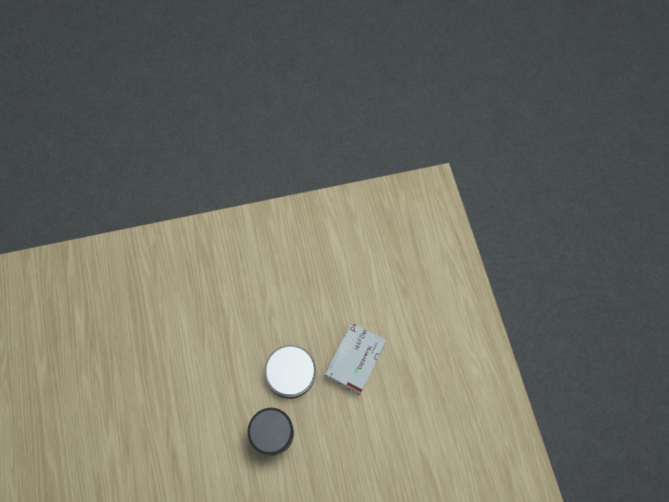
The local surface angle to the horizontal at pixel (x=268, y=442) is 0 degrees.
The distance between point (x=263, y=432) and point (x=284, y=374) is 13.1 cm.
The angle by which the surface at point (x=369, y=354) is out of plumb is 90 degrees.
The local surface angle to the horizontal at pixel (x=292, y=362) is 0 degrees.
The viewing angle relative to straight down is 19 degrees.
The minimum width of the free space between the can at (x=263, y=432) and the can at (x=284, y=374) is 2.6 cm.
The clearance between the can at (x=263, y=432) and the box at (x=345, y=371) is 9.0 cm.
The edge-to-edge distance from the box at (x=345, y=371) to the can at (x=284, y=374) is 1.5 cm.
